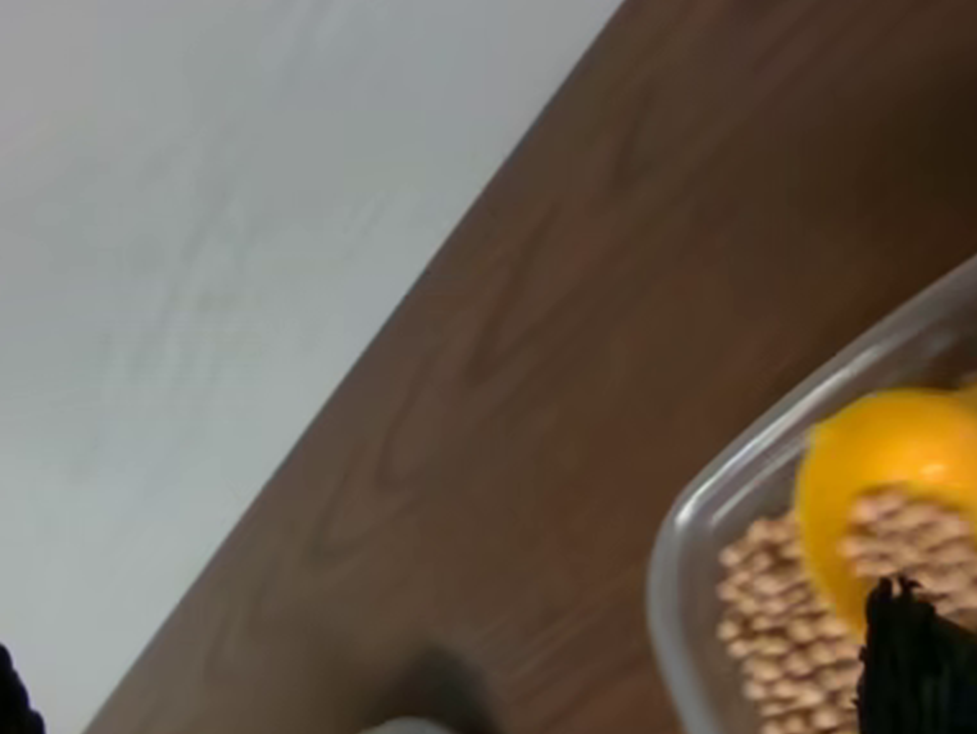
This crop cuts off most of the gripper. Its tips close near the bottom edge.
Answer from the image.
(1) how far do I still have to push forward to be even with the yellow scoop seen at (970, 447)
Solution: 3.9 in
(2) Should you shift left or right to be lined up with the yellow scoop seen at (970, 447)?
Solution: Right
